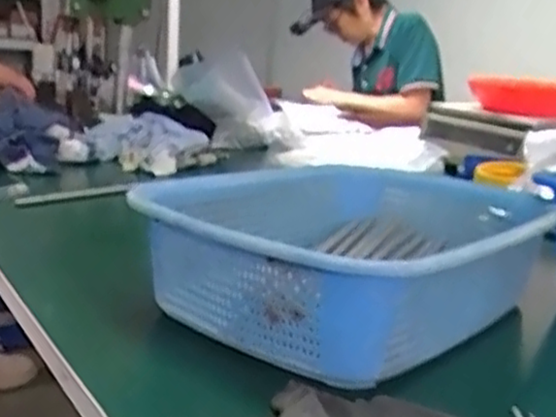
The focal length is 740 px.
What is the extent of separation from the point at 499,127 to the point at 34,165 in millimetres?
623

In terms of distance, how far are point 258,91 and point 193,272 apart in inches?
30.36

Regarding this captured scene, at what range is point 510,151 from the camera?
979 mm

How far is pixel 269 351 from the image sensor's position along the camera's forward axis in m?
0.467

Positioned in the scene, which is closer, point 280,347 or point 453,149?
point 280,347

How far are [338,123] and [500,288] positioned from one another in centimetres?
67.7

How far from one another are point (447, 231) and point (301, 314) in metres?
0.282

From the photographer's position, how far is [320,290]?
1.396ft

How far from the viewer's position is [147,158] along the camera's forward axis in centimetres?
100.3

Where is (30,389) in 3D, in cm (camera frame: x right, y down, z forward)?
(-60.2, 44.0, 178.6)

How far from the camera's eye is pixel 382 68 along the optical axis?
1556mm

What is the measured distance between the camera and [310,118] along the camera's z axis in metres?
1.269

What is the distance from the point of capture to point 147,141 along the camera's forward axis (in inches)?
42.14

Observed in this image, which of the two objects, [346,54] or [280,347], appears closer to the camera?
[280,347]

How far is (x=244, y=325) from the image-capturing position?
1.547 feet

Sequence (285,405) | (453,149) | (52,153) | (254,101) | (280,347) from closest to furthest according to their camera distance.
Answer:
(285,405) → (280,347) → (52,153) → (453,149) → (254,101)

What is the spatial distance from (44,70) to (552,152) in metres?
1.093

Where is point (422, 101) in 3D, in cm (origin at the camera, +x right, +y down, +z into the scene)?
(29.4, -21.8, 150.2)

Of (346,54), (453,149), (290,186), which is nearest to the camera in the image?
(290,186)

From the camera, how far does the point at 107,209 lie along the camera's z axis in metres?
1.241

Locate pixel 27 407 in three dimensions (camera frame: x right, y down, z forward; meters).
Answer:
(-0.601, 0.478, 1.762)

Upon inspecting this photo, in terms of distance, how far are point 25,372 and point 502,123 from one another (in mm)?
1312

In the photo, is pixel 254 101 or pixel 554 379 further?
pixel 254 101
